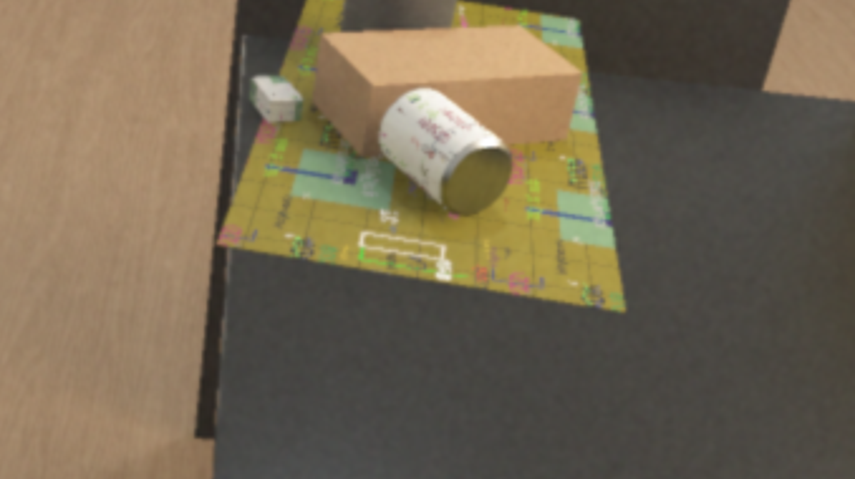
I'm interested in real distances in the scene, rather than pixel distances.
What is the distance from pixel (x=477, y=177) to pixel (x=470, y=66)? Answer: 16.6 cm
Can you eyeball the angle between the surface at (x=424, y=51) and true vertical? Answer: 90 deg
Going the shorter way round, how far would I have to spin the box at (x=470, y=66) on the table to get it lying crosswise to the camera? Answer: 27 deg
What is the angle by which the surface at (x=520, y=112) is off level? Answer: 90 deg
